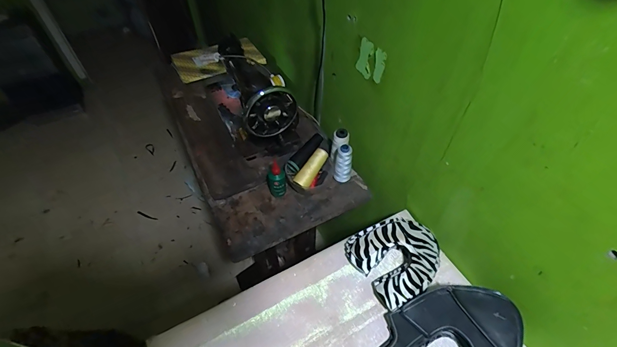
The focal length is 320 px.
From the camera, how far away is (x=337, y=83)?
0.908 m

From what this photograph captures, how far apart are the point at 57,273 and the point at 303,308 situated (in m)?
1.735

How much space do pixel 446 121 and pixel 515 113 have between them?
0.435 feet

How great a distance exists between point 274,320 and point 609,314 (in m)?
0.523

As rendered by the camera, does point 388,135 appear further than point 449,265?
Yes

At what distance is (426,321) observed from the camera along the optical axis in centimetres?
57.8

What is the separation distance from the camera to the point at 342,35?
30.62 inches

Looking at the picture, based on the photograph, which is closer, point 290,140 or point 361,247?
point 361,247

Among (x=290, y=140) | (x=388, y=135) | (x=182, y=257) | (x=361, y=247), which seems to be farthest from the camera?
(x=182, y=257)

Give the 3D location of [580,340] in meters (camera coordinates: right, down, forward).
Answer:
(0.417, 0.256, 0.489)

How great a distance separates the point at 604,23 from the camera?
33.0cm

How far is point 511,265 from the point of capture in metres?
0.562

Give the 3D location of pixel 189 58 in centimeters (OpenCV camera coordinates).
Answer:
(-46.7, -45.4, 125.4)

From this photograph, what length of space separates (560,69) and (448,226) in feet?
1.247

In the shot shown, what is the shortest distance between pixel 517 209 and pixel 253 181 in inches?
23.15

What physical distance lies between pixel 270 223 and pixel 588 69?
645mm

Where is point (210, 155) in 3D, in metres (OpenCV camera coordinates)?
(-0.286, -0.052, 0.927)

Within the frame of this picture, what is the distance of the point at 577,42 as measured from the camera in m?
0.359

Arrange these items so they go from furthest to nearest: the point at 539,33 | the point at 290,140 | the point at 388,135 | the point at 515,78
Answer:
the point at 290,140 → the point at 388,135 → the point at 515,78 → the point at 539,33

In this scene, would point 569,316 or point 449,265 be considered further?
point 449,265

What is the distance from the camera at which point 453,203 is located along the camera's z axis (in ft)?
2.101

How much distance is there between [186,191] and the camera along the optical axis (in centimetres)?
180.9

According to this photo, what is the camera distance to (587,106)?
14.58 inches
